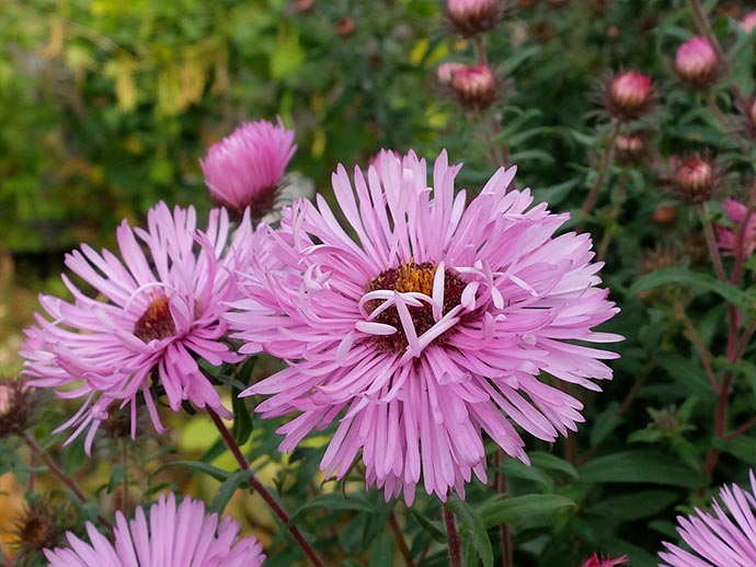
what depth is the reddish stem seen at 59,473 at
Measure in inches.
7.1
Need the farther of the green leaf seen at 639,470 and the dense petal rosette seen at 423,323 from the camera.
green leaf
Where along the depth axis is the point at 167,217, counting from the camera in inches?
6.7
